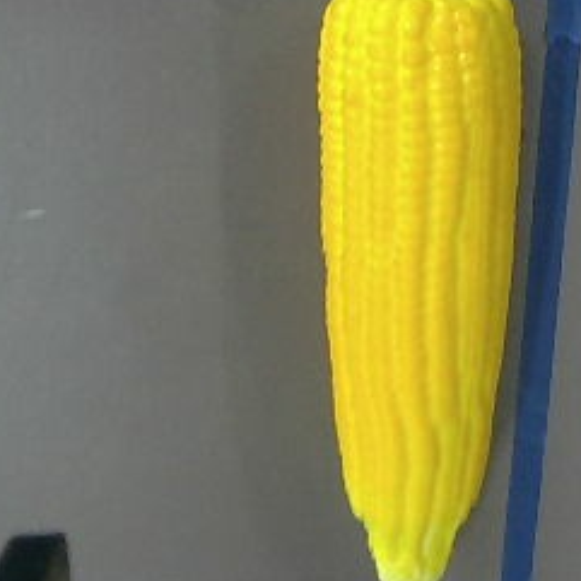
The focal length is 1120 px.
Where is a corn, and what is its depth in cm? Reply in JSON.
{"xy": [418, 295], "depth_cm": 27.3}
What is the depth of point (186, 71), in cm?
29.9
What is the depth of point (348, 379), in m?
0.291
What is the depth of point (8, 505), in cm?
33.1
